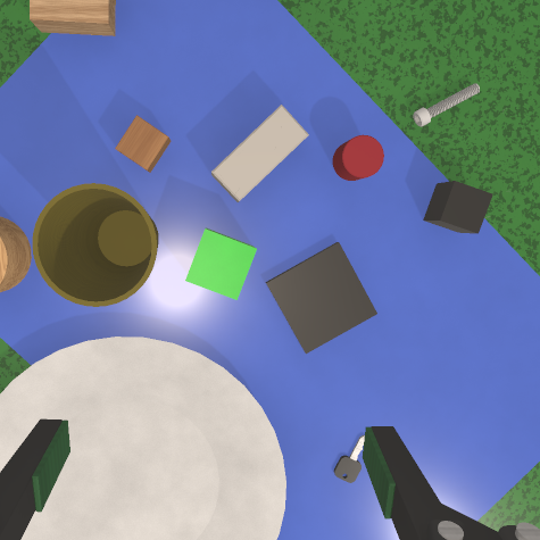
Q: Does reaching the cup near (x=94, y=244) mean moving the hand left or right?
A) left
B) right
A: A)
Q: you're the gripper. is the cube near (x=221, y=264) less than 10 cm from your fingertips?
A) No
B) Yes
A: A)
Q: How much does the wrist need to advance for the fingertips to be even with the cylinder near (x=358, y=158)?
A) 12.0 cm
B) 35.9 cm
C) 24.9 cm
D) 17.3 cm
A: C)
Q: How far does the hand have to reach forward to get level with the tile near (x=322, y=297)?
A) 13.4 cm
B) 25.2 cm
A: B)
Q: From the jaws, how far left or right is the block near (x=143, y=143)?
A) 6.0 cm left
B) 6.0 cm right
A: A)
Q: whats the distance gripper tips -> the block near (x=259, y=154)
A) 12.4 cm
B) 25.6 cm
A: B)
